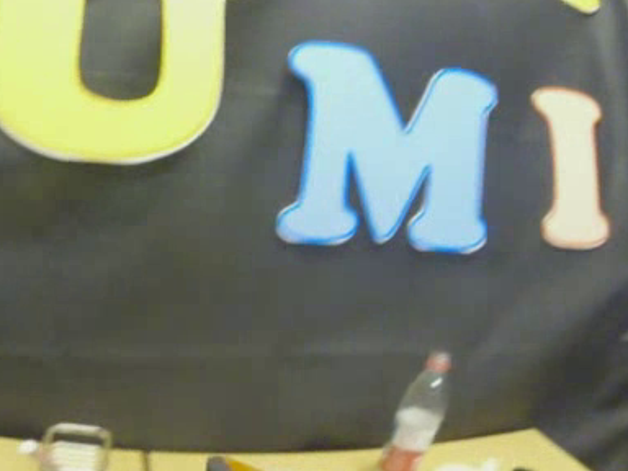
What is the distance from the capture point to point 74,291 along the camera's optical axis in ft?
2.027

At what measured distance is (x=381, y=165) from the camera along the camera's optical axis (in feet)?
2.541

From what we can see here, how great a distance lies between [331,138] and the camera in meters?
0.739

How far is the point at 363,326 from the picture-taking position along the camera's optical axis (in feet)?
2.591

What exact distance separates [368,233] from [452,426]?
0.412 metres

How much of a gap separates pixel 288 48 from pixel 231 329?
456mm

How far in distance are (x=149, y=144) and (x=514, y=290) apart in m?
0.665

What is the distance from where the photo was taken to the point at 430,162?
2.642 ft

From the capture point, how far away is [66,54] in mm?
583

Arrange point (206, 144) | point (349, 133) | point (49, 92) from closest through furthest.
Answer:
point (49, 92), point (206, 144), point (349, 133)

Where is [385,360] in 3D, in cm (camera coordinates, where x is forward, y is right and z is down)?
(81.5, 12.6, 21.6)

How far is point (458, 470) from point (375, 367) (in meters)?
0.239

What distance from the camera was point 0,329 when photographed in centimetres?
58.4

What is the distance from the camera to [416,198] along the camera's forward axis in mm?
806

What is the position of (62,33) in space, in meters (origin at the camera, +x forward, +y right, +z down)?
(0.580, -0.301, -0.308)

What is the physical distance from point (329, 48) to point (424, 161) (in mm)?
234

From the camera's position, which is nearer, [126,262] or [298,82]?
[126,262]

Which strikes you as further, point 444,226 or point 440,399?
point 444,226

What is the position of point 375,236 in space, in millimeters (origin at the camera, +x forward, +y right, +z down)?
(780, 93, 1)

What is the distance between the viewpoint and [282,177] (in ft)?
2.346

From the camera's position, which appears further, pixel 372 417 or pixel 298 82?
pixel 372 417

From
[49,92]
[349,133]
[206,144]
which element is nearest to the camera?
[49,92]
